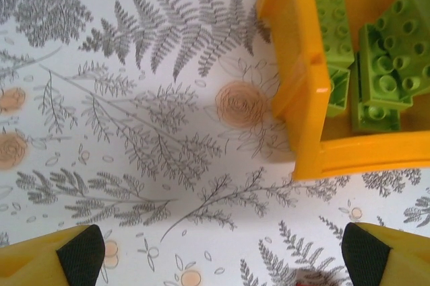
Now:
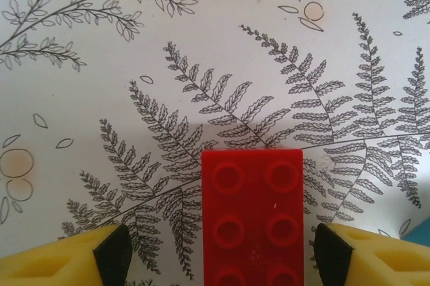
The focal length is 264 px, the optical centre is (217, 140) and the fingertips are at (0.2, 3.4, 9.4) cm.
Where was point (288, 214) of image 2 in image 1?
out of view
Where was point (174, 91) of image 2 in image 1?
[282, 247]
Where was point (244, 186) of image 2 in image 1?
out of view
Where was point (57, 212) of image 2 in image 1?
out of view
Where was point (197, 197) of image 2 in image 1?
out of view
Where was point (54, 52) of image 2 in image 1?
[221, 218]
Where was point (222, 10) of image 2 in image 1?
[309, 207]
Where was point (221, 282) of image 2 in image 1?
out of view
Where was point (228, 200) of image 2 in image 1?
out of view
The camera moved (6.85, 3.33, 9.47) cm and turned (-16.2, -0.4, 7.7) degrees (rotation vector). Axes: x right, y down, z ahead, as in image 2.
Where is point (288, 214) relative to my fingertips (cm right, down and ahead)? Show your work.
Match in image 1: out of view, so can't triangulate
Estimated depth ≈ 8.0 cm
Right of the camera = (x - centre x) * depth / focal length = (288 - 217) * 8.0 / 264 = 2.2 cm
Down from the camera = (y - centre y) * depth / focal length = (214 - 140) * 8.0 / 264 = 2.2 cm
Offset = (right, down, depth) - fingertips = (2.2, 2.2, 8.0) - (0.2, 3.4, 9.4) = (2.0, -1.2, -1.4) cm
Between the fingers? maybe
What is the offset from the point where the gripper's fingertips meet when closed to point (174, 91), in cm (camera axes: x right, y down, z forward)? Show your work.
Match in image 1: (282, 247)
Lens distortion: small
Corrected for the turn = (282, 247) rotated by (16.2, 0.4, -7.7) degrees = (288, 158)
Disparity in x = 288 - 174 = 114 px
Pixels from centre = 288 - 217 = 71 px
Depth = (focal length * move right - pixels from centre * move ahead) / disparity = (264 * 6.85 - 71 * 9.47) / 114 = (1808.4 - 672.37) / 114 = 1136.03 / 114 = 10.0 cm
Right of the camera = (x - centre x) * depth / focal length = (174 - 217) * 10.0 / 264 = -1.6 cm
Down from the camera = (y - centre y) * depth / focal length = (91 - 140) * 10.0 / 264 = -1.9 cm
Offset = (right, down, depth) - fingertips = (-1.6, -1.9, 10.0) - (0.2, 3.4, 9.4) = (-1.8, -5.3, 0.6) cm
Between the fingers? no
